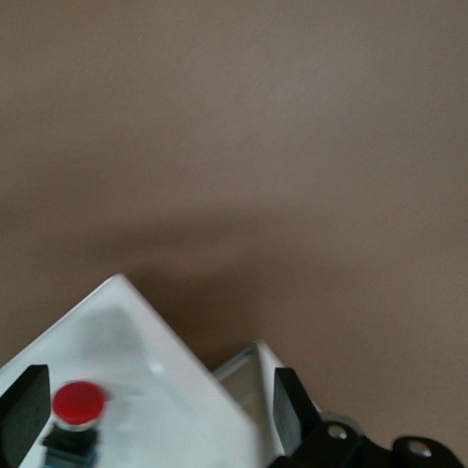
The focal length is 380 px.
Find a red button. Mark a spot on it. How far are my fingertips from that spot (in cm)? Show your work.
Where the fingertips would meet: pixel (165, 377), depth ~ 16.4 cm
Red button: pixel (80, 400), depth ~ 23.6 cm
Forward = object depth - fingertip depth = 23.6 - 16.4 = 7.2 cm
Right of the fingertips ~ -5.8 cm
Down from the fingertips ~ 4.1 cm
Total distance = sqrt(forward**2 + right**2 + down**2) = sqrt(7.2**2 + (-5.8)**2 + 4.1**2) = 10.1 cm
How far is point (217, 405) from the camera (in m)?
0.27
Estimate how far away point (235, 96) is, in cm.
37.3
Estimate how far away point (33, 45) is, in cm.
38.2
